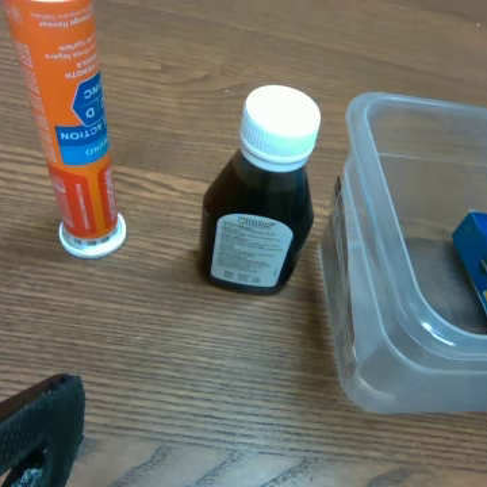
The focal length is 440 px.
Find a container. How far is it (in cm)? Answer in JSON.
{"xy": [421, 360], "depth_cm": 14.4}
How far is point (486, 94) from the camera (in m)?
0.442
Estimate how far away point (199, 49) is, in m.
0.377
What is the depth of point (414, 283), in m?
0.142
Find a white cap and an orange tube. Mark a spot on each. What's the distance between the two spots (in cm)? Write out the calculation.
White cap: at (280, 123), depth ≈ 15.9 cm
Orange tube: at (52, 26), depth ≈ 14.0 cm
Difference across the image ≈ 7.8 cm
Depth difference = 15.9 − 14.0 = 1.9 cm
Distance = √(difference across the image² + depth difference²) = √(7.8² + 1.9²) = 8.0 cm
